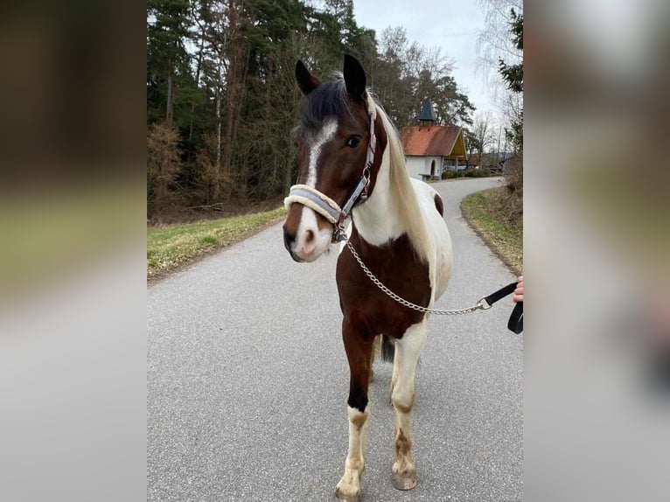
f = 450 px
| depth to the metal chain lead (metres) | 1.34 |
